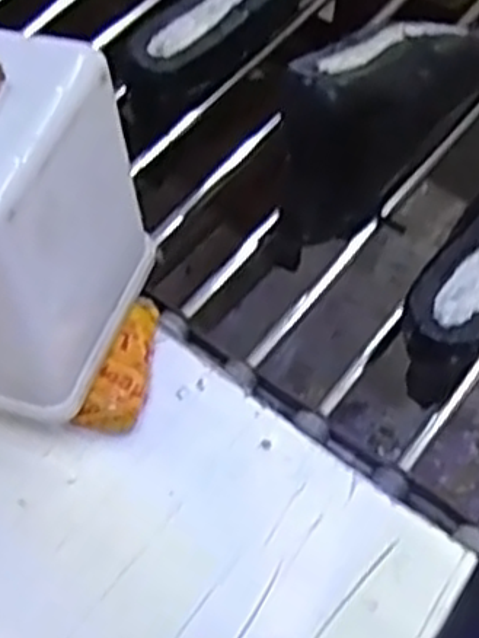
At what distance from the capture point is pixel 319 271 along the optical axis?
0.659 metres

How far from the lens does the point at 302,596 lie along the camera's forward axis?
0.484m

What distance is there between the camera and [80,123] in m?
0.446

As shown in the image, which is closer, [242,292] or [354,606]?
[354,606]

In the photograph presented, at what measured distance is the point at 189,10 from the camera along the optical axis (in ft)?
2.336

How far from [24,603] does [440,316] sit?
298 millimetres

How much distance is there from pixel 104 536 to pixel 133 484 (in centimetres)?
3.4

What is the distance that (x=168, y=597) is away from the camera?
0.482 m

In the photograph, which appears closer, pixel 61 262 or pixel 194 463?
pixel 61 262

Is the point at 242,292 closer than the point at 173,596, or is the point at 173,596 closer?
the point at 173,596

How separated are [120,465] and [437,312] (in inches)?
8.55

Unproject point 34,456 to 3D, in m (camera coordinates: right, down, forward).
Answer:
(-0.119, 0.080, 0.523)

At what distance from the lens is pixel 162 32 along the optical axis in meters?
0.697

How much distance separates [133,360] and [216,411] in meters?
0.058

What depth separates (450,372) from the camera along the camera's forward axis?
1.970 ft

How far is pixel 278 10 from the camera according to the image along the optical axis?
0.757 metres

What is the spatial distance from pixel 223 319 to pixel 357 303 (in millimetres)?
210

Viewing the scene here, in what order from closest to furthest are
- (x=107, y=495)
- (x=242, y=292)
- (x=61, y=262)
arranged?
(x=61, y=262), (x=107, y=495), (x=242, y=292)

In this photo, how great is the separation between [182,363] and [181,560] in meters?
0.121

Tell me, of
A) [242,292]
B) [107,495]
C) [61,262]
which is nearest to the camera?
[61,262]

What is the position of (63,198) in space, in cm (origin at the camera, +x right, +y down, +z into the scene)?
(-8.6, -5.9, 44.5)

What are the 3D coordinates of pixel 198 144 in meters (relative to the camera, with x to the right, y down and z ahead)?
(-0.034, -0.141, 0.746)

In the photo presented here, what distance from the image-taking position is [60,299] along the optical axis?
476 mm
